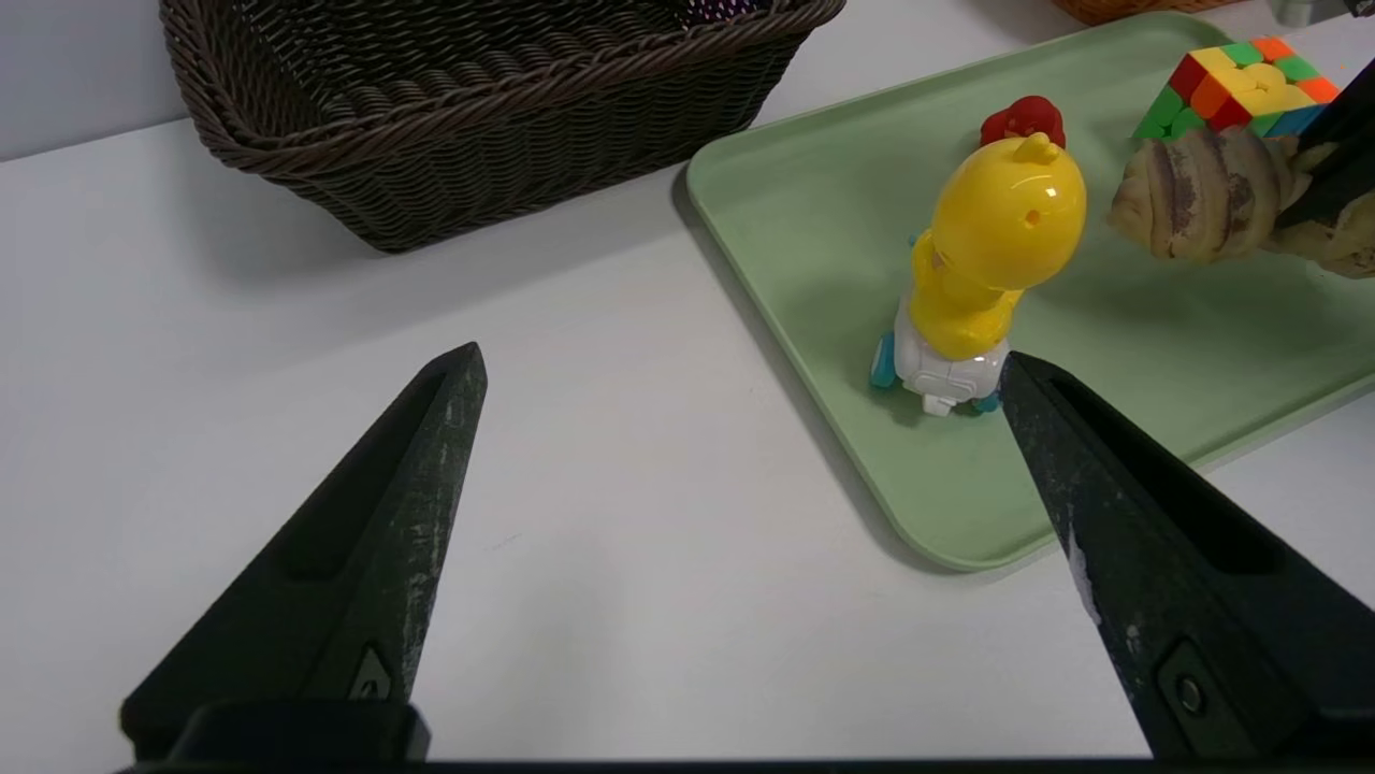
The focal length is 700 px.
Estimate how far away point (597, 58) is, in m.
0.292
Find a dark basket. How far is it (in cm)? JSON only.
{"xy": [473, 98], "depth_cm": 27.9}
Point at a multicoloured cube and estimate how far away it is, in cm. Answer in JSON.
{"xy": [1235, 80], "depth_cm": 35.0}
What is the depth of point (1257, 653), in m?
0.066
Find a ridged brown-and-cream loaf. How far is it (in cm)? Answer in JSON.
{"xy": [1203, 194], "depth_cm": 29.3}
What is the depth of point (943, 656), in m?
0.263
